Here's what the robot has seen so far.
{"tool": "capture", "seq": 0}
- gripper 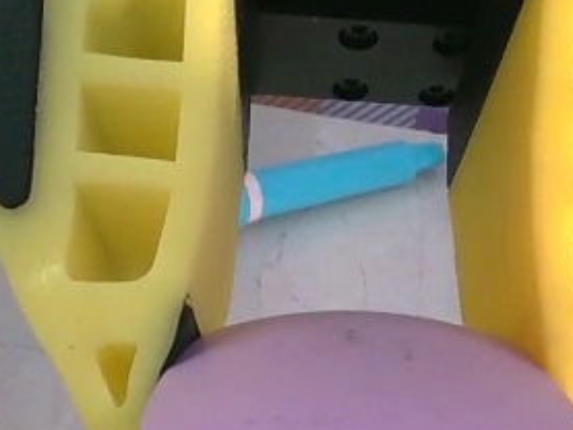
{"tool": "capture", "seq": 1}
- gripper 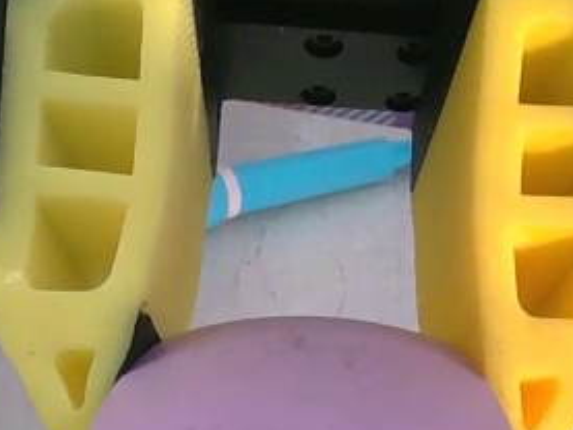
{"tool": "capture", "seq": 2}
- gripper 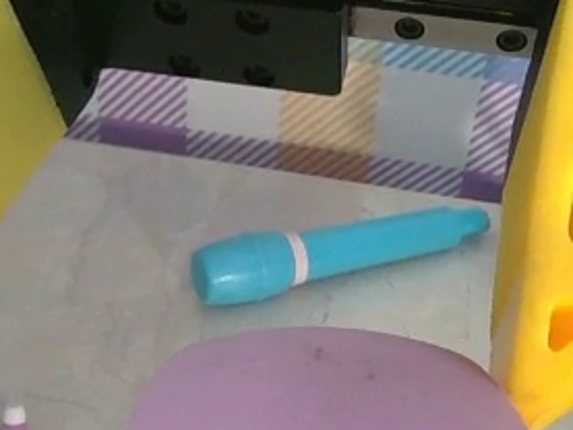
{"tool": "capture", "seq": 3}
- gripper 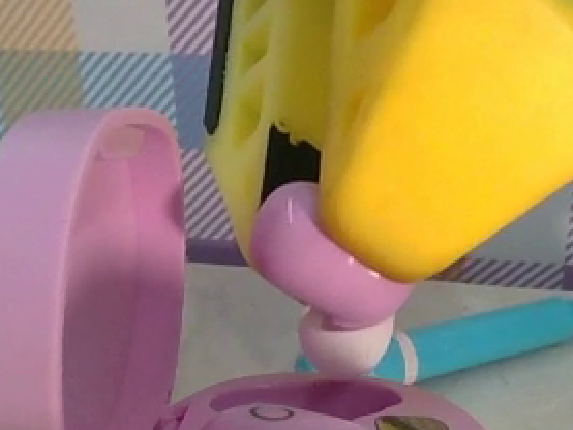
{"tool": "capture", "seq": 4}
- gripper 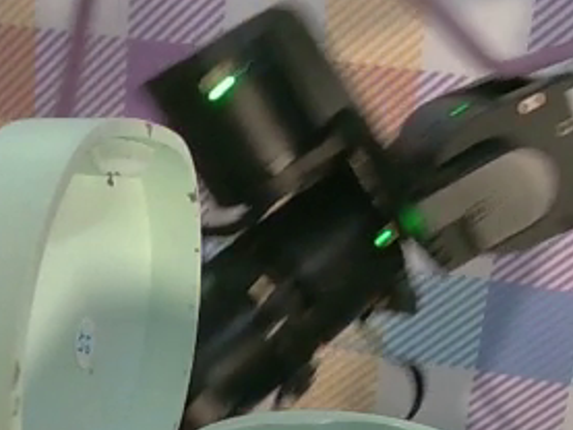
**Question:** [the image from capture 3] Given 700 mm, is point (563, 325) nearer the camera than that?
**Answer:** Yes.

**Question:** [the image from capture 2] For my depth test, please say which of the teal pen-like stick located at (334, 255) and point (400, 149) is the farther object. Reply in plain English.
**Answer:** That's point (400, 149).

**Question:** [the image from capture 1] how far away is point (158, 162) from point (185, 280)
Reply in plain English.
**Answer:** About 24 mm, straight-line.

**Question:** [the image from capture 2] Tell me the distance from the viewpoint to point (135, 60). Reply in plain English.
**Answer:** That's 169 mm.

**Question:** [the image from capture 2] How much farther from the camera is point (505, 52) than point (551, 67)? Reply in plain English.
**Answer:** Close to 57 mm.

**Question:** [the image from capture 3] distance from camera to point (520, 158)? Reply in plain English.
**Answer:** 88 mm from the camera.

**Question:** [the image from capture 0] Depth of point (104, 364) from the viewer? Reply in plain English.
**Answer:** Its depth is about 85 mm.

